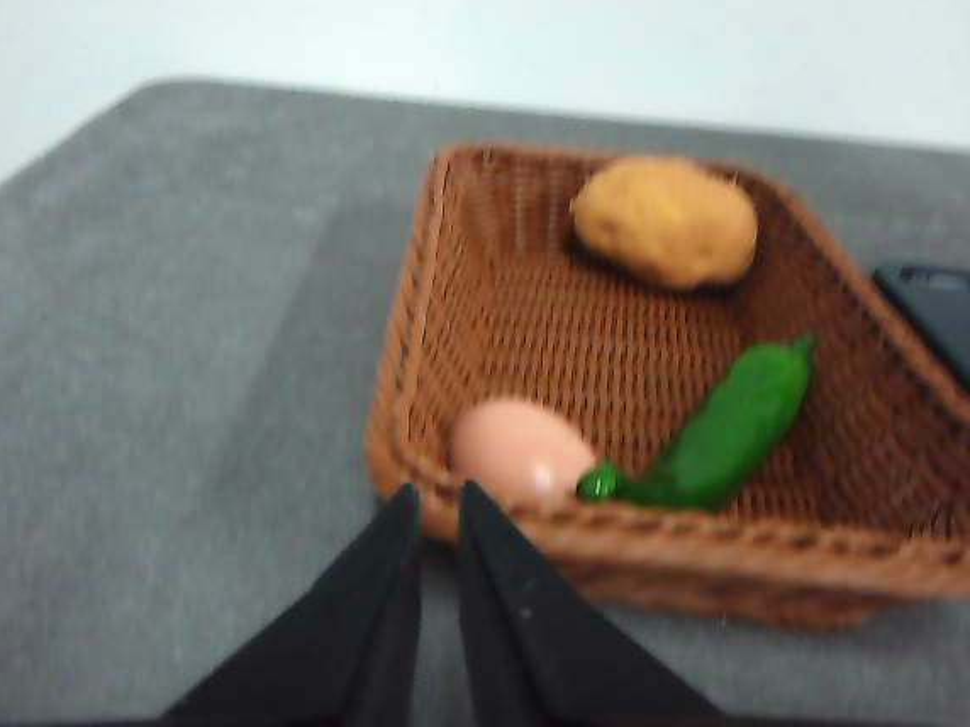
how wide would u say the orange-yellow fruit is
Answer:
0.092 m
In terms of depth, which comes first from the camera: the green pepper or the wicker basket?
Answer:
The green pepper
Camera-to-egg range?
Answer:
0.244 m
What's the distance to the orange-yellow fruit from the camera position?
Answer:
0.377 m
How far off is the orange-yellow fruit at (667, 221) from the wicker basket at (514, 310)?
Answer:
0.086 m
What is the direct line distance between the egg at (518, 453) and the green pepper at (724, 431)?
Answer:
0.082 m
